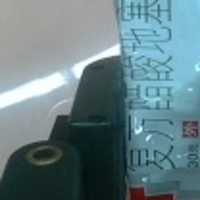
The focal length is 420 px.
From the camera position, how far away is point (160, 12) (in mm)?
91

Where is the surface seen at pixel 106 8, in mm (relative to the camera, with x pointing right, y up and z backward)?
(4, 42, -194)

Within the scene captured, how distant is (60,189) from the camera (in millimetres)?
68

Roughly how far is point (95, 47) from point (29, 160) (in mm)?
116

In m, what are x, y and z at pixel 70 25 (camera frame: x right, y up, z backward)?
(-0.013, 0.033, -0.191)

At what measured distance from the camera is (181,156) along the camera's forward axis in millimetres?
93

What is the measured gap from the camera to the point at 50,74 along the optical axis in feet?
0.602

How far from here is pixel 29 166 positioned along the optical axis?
7.5cm

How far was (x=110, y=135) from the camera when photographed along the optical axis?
0.079 m

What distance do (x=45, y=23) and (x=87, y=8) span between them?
0.067 feet

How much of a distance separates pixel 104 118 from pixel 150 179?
21mm

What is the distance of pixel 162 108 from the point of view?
0.094 m

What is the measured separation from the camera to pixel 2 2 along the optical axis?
194 millimetres

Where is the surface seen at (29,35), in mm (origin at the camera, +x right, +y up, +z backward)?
(-30, 28, -189)

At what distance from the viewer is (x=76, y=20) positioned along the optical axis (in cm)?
19.2
